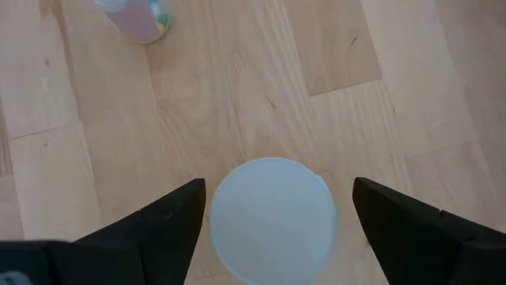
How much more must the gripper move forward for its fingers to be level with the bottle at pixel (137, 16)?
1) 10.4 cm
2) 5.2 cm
2

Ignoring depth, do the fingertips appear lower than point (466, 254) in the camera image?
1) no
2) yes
1

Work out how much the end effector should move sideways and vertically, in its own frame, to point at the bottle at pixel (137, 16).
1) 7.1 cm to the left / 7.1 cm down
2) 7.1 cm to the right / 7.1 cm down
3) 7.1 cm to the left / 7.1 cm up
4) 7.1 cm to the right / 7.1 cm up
3

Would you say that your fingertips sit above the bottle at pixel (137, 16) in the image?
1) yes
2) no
2

